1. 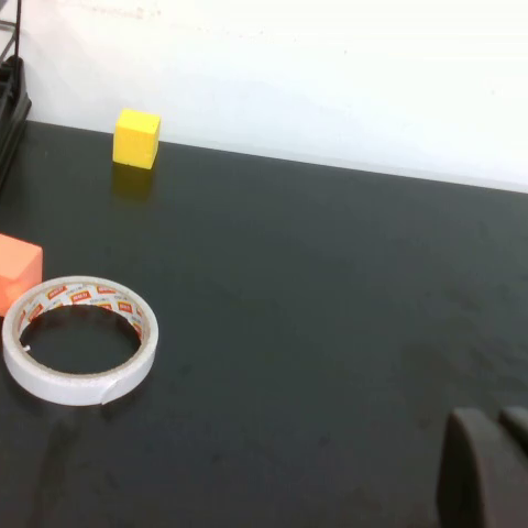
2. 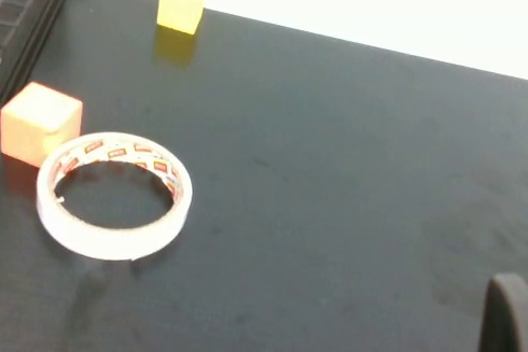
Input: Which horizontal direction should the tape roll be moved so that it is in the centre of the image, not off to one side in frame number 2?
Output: Right
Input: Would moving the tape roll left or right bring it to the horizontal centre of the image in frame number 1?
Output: Right
